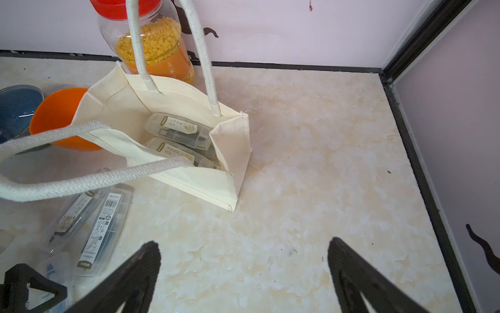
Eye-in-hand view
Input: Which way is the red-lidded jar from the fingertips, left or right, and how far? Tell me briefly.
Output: Roughly 15.1 cm to the left.
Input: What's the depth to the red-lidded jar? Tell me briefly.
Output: It's about 33.3 cm away.
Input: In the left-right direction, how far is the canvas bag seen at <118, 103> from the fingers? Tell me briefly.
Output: About 21.1 cm to the left, I think.
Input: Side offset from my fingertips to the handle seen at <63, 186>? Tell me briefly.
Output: 14.2 cm to the left or so.
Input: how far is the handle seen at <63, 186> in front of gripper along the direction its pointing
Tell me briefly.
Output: 4.7 cm more.
